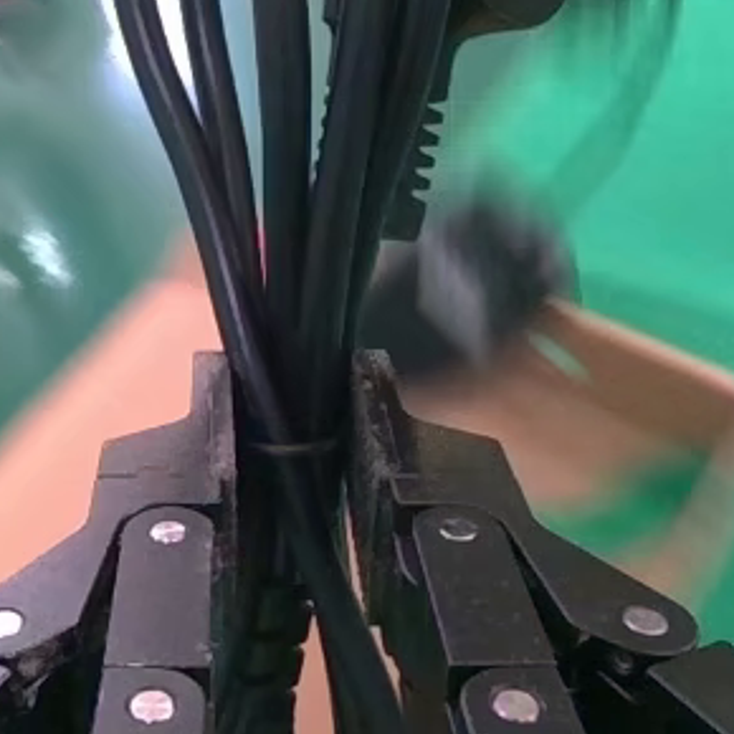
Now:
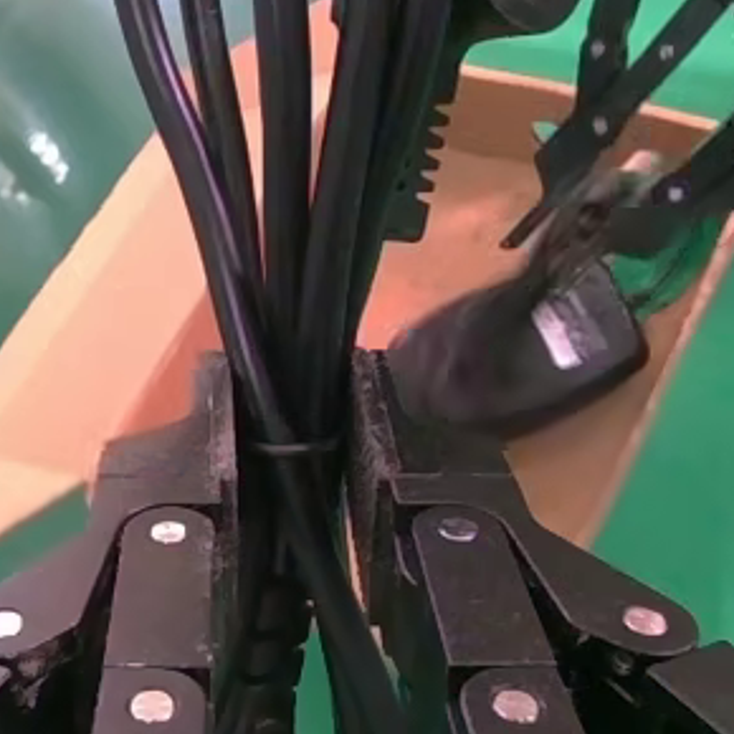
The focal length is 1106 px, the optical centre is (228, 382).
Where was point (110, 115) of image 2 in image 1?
[117, 231]
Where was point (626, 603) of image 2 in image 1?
on the gripper
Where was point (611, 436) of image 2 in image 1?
hidden
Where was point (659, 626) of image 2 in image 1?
on the gripper
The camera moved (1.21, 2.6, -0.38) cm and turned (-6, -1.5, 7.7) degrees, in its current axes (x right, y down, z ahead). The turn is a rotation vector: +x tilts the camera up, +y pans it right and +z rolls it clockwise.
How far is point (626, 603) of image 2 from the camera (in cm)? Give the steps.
Match in image 1: it moves with the camera, so can't triangulate
Estimated depth: about 11.1 cm
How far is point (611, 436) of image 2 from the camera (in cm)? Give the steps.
Match in image 1: hidden, so can't triangulate
Estimated depth: about 43.6 cm
